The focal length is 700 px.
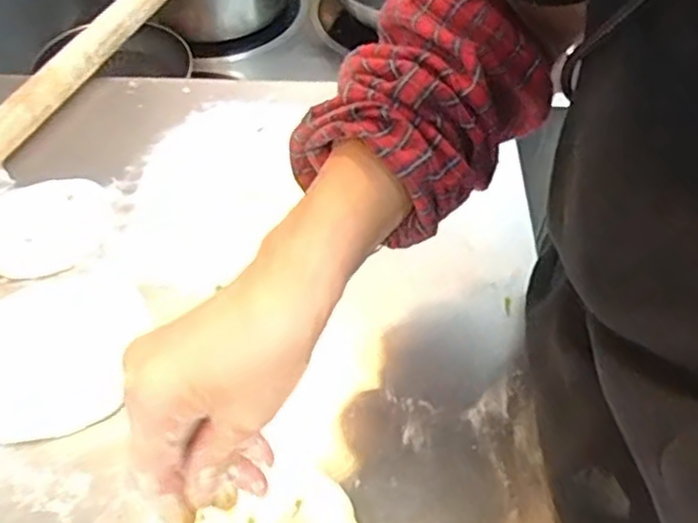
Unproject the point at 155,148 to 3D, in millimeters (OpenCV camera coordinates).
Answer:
(-171, -102, 629)

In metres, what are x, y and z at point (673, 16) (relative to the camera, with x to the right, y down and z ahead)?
(0.102, -0.077, 0.207)

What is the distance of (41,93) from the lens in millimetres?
635

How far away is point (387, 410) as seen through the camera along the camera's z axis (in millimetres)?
484

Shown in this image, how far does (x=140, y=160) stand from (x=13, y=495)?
0.280 m

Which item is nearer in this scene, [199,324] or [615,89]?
[615,89]

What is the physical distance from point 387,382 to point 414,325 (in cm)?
4.7

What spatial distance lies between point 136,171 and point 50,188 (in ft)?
0.227

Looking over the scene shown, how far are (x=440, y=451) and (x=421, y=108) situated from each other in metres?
0.236

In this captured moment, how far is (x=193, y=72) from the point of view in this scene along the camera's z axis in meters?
1.200

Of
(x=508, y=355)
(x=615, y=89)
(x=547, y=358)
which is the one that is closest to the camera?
(x=615, y=89)

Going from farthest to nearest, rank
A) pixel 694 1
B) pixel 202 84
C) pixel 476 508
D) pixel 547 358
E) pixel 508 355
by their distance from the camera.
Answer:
pixel 202 84 > pixel 508 355 > pixel 476 508 > pixel 547 358 > pixel 694 1

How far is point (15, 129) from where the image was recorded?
2.022 ft

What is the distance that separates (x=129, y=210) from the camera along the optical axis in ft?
1.929

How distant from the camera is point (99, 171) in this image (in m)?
0.606

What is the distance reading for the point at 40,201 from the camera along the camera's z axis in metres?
0.568

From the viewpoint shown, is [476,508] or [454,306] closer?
[476,508]

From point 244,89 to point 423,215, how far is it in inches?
15.50

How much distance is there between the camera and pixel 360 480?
0.457m

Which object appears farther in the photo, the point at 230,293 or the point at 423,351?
the point at 423,351

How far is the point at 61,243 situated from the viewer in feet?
1.823

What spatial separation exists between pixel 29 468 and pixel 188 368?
0.213 meters

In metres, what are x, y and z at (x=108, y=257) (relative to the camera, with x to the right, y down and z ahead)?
(-0.186, -0.005, 0.564)
